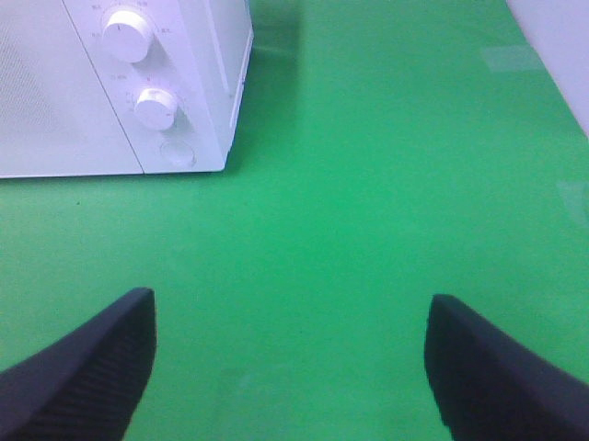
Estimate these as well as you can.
fingertip advance needed to reach the round button @ (127, 36): 0.29m
Wrist image vertical direction from the gripper's centerline for the round button @ (127, 36): up
the round button @ (127, 36) lateral side vs the fingertips: left
